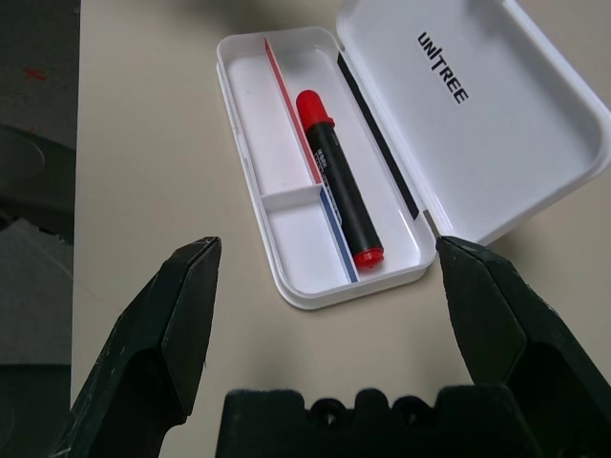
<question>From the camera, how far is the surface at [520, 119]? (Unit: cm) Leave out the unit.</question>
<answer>16.5</answer>
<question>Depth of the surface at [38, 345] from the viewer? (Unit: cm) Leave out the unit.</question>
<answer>83.9</answer>
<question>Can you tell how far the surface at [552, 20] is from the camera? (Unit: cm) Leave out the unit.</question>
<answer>31.8</answer>
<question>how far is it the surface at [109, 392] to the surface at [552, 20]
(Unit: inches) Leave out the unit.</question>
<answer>16.2</answer>
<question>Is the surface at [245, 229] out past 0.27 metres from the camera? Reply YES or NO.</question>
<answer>NO</answer>
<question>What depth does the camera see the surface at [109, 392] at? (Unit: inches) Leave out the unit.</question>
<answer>2.7</answer>
